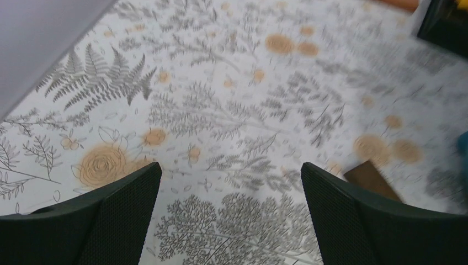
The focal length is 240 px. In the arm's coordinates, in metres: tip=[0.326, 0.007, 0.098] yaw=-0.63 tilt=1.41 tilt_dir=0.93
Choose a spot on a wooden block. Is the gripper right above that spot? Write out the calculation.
Wooden block: at (363, 176)
Spot straight below the gripper: (223, 201)
Offset right in the image ≈ 0.134 m
Offset up in the image ≈ 0.023 m
Image right, in the arm's axes = (cos(yaw), sin(yaw)) = (cos(-0.63), sin(-0.63)) = (0.808, -0.589)
Image up, in the arm's axes = (-sin(yaw), cos(yaw)) = (0.589, 0.808)
Move = offset right · image right + offset up · image up = 0.134 · (0.808, -0.589) + 0.023 · (0.589, 0.808) = (0.122, -0.060) m
New position = tip + move = (0.326, 0.007) + (0.122, -0.060) = (0.448, -0.053) m
Length of the move = √(0.122² + (-0.060)²) = 0.136 m
Lined up (within 0.02 m)? 0.136 ≥ 0.02, so no
